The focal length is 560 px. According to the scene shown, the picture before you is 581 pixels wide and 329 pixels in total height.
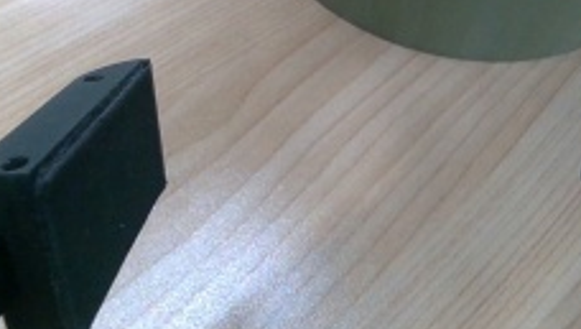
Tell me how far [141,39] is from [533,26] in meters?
0.13

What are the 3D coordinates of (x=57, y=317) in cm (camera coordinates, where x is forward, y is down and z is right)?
(7.8, 2.0, -3.0)

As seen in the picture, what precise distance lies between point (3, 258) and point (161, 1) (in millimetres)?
148

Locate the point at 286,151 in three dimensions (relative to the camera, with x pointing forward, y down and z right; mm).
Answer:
(172, -4, -1)

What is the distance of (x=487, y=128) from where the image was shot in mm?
175

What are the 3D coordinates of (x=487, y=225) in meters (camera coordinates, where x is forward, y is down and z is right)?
(0.159, 0.018, 0.058)

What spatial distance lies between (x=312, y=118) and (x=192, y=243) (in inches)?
2.09

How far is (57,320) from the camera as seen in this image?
0.257 feet

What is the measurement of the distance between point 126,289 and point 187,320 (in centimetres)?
1.8

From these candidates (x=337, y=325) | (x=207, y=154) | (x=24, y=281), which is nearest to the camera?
(x=24, y=281)

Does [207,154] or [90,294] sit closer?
[90,294]

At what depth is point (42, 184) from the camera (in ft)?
0.23

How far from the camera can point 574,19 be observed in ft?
0.56

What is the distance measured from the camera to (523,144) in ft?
0.56

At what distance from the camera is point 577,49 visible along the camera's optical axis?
0.624ft

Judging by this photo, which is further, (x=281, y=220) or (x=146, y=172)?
(x=281, y=220)

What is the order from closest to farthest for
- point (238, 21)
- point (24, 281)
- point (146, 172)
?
1. point (24, 281)
2. point (146, 172)
3. point (238, 21)

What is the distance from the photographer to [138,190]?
10.0 cm

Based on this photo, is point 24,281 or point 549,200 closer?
point 24,281

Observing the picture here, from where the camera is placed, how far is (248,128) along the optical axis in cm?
17.6

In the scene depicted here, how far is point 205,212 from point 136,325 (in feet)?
0.11

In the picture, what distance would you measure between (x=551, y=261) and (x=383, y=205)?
50mm

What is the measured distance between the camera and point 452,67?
18.7 cm
